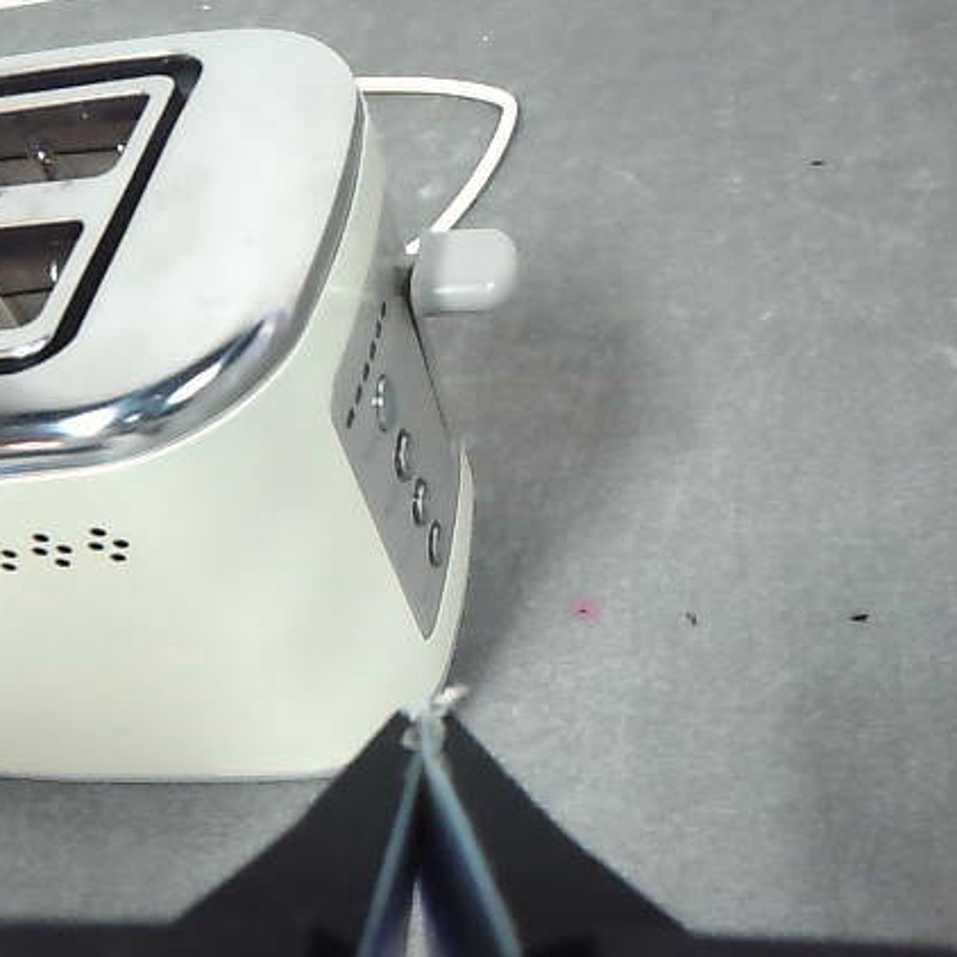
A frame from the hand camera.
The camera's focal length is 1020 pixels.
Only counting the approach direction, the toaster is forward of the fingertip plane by 8 centimetres.
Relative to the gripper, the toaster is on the left.
